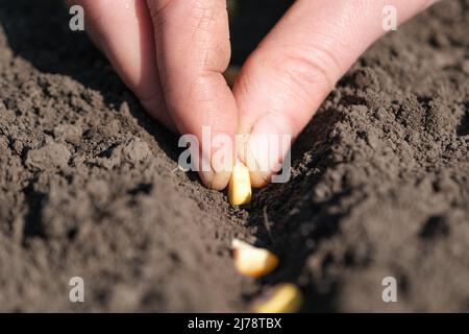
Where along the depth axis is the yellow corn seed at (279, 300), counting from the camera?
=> about 16.8 centimetres
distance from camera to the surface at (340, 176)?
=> about 18.3 centimetres
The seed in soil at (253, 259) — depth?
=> about 17.8 centimetres
